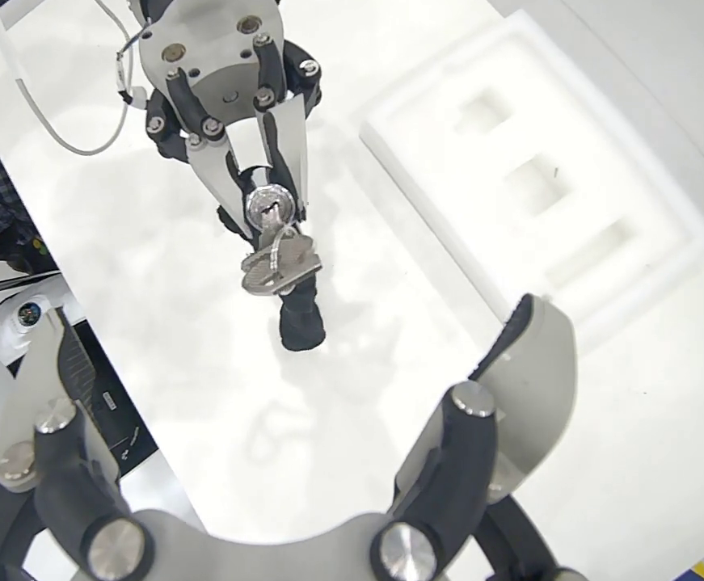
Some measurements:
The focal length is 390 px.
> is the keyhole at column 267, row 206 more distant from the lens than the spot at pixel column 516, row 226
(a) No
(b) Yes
(a) No
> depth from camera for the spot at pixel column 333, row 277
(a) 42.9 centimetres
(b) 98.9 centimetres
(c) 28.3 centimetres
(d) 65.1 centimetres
(a) 42.9 centimetres
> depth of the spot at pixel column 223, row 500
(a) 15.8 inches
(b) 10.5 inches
(a) 15.8 inches
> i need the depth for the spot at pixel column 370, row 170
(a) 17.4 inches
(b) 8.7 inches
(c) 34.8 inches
(a) 17.4 inches
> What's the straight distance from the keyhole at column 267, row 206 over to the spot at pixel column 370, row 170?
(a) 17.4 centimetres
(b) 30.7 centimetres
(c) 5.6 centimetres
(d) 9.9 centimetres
(b) 30.7 centimetres
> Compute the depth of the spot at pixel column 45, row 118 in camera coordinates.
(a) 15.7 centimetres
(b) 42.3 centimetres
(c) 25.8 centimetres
(b) 42.3 centimetres
